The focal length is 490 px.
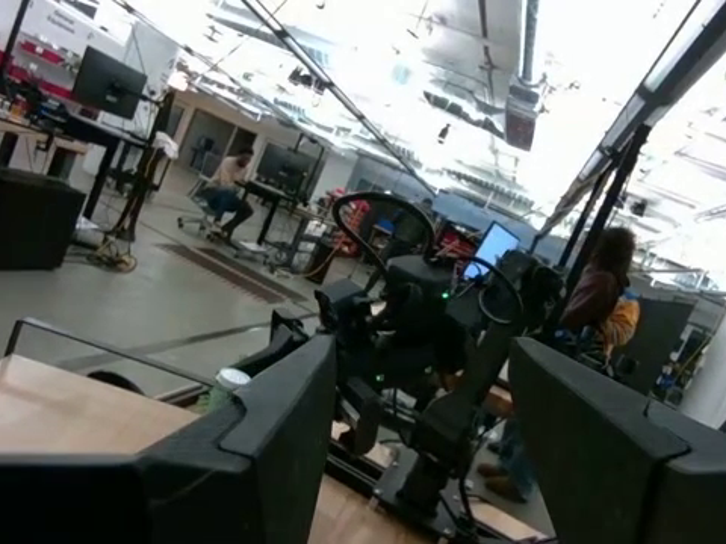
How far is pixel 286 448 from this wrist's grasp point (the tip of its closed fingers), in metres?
0.050

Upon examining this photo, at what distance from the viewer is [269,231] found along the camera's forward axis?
18.593 feet

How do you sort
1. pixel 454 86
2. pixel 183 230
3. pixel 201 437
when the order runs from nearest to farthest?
pixel 201 437
pixel 454 86
pixel 183 230

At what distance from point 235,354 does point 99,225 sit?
181.2cm

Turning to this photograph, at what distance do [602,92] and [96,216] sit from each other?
4269mm

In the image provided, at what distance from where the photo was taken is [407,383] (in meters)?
0.473

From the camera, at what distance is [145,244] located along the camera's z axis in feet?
15.580

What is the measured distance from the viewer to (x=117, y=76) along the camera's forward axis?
12.310ft

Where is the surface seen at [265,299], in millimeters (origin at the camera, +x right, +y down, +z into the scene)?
(-879, 255, 4498)

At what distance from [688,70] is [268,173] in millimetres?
4293

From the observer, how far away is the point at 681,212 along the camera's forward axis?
448.8 cm

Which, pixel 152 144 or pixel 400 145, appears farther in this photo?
pixel 400 145

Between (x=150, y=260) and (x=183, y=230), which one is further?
(x=183, y=230)

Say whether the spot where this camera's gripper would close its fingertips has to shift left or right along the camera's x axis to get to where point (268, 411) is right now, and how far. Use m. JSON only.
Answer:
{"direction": "left", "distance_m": 0.029}

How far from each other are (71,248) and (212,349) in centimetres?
158.6

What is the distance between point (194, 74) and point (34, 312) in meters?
3.561

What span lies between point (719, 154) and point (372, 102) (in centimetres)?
323.1

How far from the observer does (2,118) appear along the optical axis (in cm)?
296.1

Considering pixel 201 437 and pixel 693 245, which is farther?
pixel 693 245

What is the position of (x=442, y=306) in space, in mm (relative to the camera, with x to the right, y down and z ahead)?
(77, 33, 471)

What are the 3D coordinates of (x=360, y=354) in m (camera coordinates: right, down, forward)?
(-0.002, 0.079, 0.472)

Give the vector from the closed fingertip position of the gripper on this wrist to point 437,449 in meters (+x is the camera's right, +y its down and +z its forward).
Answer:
(0.086, 0.219, 0.544)

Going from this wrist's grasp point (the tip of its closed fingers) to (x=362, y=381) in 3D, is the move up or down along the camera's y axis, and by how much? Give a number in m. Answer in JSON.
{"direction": "down", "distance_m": 0.083}

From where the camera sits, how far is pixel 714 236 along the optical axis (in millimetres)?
4335

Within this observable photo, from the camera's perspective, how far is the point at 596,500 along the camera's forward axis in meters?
0.069

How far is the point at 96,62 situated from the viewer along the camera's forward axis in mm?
3611

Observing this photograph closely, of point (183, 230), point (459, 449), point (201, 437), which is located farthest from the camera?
point (183, 230)
